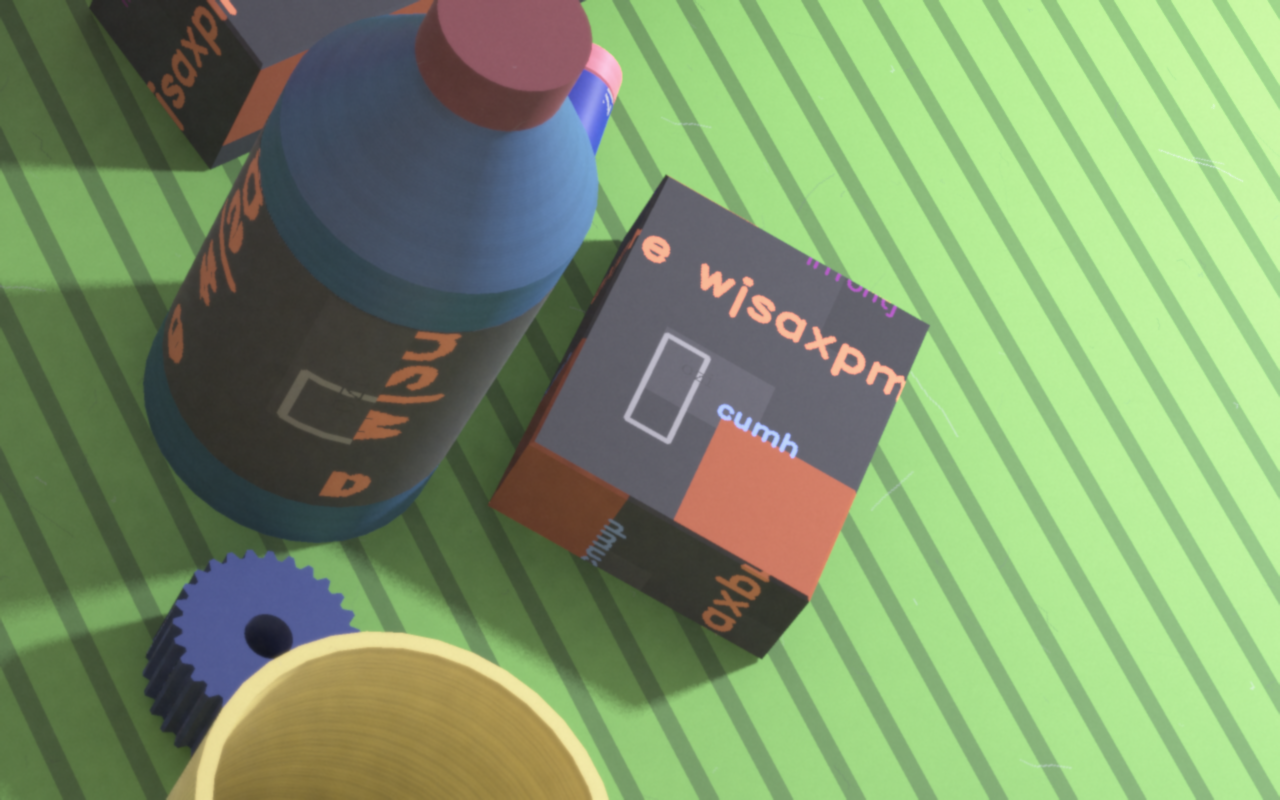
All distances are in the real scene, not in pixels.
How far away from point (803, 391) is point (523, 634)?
8.1cm

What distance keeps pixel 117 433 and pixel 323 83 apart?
10.6cm

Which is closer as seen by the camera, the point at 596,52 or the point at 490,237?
the point at 490,237

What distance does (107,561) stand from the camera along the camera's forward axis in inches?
33.58

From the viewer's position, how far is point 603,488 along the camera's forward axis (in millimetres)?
874

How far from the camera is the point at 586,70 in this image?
3.084ft

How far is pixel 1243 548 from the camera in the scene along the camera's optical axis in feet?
3.158

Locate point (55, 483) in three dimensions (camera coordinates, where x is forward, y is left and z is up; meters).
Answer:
(0.858, 0.117, -0.017)

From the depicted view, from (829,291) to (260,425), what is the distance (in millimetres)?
143

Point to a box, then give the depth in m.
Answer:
(712, 418), 0.892 m

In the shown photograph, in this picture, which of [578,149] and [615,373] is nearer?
[578,149]

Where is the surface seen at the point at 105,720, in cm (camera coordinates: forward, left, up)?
(83.4, 10.4, -6.2)

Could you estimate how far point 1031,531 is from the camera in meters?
0.943

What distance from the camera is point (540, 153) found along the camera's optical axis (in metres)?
0.794

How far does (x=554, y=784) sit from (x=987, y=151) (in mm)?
282

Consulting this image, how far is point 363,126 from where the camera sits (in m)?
0.791

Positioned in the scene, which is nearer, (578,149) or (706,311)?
(578,149)

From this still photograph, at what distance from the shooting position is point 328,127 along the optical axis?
79.5 centimetres
